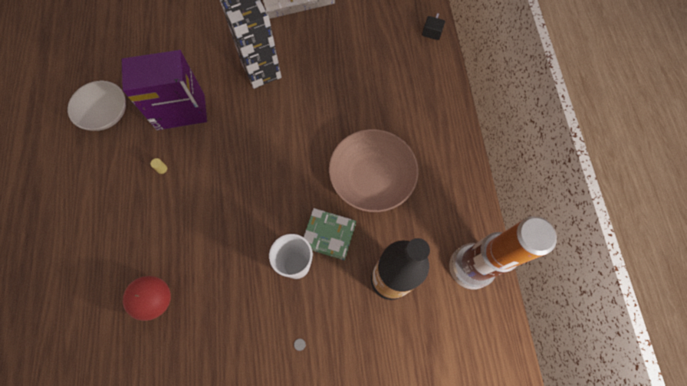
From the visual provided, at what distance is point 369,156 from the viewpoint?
0.910 meters

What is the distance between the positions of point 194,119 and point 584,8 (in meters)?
1.882

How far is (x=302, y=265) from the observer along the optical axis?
83.1cm

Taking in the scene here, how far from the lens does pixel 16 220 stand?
2.807 ft

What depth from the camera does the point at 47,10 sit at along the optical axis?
1026 millimetres

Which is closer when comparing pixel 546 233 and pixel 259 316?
pixel 546 233

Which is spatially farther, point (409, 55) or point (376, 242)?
point (409, 55)

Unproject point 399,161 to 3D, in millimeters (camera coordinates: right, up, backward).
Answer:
(118, 66, -899)

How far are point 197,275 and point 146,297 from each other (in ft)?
0.349

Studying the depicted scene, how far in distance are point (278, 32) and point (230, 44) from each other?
4.63 inches

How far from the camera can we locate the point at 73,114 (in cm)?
90.8

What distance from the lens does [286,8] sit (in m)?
1.015

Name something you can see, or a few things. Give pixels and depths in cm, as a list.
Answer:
- cup (290, 256): 83.7 cm
- bowl (96, 106): 93.9 cm
- can (521, 243): 56.2 cm

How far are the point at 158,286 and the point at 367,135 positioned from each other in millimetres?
500

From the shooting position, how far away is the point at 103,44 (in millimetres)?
997

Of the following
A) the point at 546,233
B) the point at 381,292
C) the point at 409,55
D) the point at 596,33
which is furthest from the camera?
the point at 596,33

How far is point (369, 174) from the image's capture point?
35.29 inches

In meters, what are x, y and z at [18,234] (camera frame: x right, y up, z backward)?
(-0.650, -0.083, -0.846)
